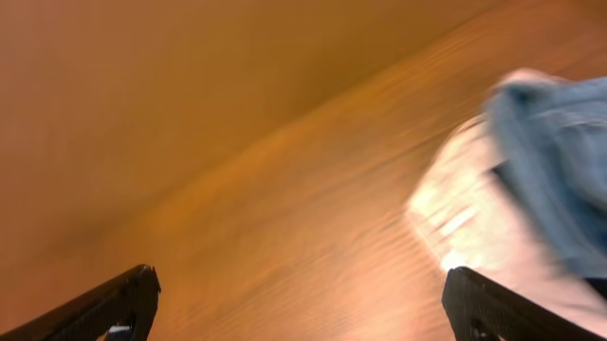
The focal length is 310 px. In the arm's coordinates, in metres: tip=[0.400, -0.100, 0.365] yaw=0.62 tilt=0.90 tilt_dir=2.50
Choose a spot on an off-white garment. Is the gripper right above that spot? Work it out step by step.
Off-white garment: pixel (467, 219)
Where the gripper would land: (397, 299)
Offset right in the image ≈ 0.095 m
Offset up in the image ≈ 0.090 m
Image right, in the arm's axes = (cos(yaw), sin(yaw)) = (cos(0.62), sin(0.62)) = (0.814, 0.581)
Image up, in the arm's axes = (-sin(yaw), cos(yaw)) = (-0.581, 0.814)
Move = offset right × image right + offset up × image up = 0.095 × (0.814, 0.581) + 0.090 × (-0.581, 0.814) = (0.025, 0.128) m
New position = tip + move = (0.400, -0.100) + (0.025, 0.128) = (0.425, 0.028) m
Distance to move = √(0.025² + 0.128²) = 0.130 m
Lined up (within 0.02 m)? 0.130 ≥ 0.02, so no
